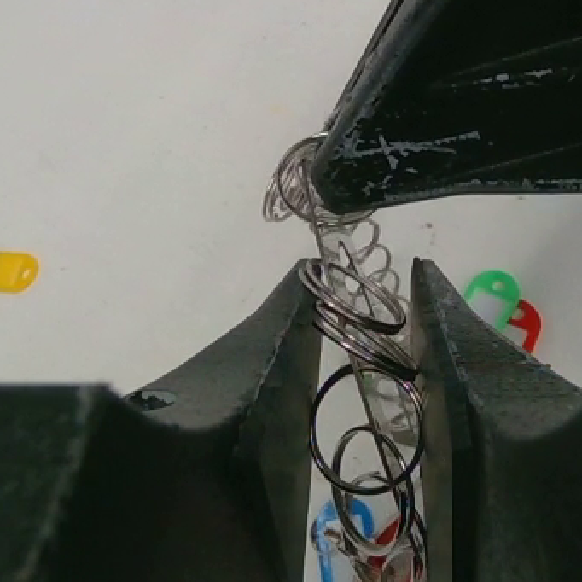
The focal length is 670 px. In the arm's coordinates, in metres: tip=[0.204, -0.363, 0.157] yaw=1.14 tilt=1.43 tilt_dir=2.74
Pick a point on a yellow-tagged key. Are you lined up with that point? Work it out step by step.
Yellow-tagged key: at (14, 272)
Where the gripper would land if lowered vertically: (460, 416)
Offset right in the image ≈ -0.233 m
Offset up in the image ≈ 0.086 m
Image right, in the arm's axes = (cos(yaw), sin(yaw)) = (cos(1.14), sin(1.14)) = (0.418, 0.909)
Image up, in the arm's axes = (-sin(yaw), cos(yaw)) = (-0.909, 0.418)
Move = offset right · image right + offset up · image up = -0.233 · (0.418, 0.909) + 0.086 · (-0.909, 0.418) = (-0.176, -0.176) m
Goal = tip + move = (0.204, -0.363) + (-0.176, -0.176) = (0.028, -0.539) m
Distance to move = √((-0.176)² + (-0.176)²) = 0.249 m
Lined up (within 0.02 m)? 0.249 ≥ 0.02, so no
